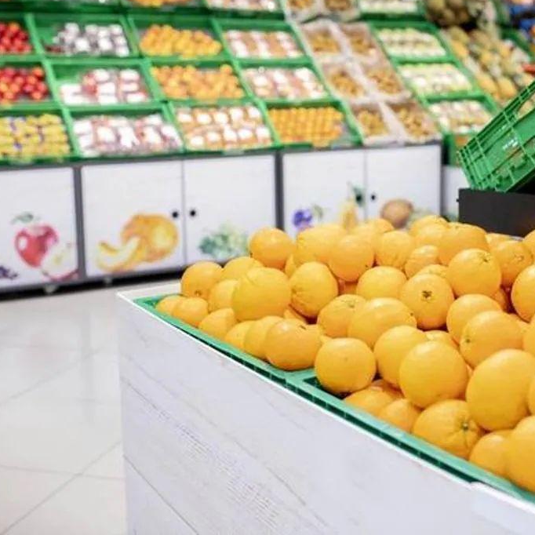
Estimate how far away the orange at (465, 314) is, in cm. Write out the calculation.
Edge pixels: (448, 333), (496, 300)
True size ≈ 11.6 cm
Apparent size = √((496 − 448)² + (333 − 300)²) = 58 px
Focal length ≈ 890 px
Distance = focal length × true size ÷ apparent size = 890 × 11.6 ÷ 58 = 178.0 cm
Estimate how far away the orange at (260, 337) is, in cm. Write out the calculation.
Edge pixels: (273, 316), (256, 357)
True size ≈ 9.6 cm
Apparent size = √((273 − 256)² + (357 − 316)²) = 44 px
Distance = focal length × true size ÷ apparent size = 890 × 9.6 ÷ 44 = 194.2 cm
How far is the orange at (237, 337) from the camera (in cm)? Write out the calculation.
Edge pixels: (249, 321), (238, 348)
True size ≈ 6.8 cm
Apparent size = √((249 − 238)² + (348 − 321)²) = 29 px
Distance = focal length × true size ÷ apparent size = 890 × 6.8 ÷ 29 = 208.7 cm
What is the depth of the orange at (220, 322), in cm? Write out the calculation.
Edge pixels: (230, 308), (209, 335)
True size ≈ 8.4 cm
Apparent size = √((230 − 209)² + (335 − 308)²) = 34 px
Distance = focal length × true size ÷ apparent size = 890 × 8.4 ÷ 34 = 219.9 cm
